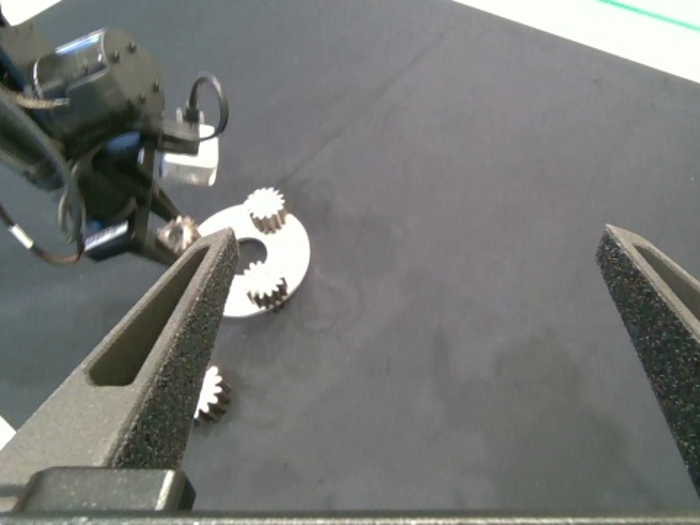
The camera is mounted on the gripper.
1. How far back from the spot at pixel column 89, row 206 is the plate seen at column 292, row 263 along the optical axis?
151 millimeters.
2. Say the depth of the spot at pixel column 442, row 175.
560 millimeters.
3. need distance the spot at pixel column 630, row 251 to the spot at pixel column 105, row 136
337 millimeters.
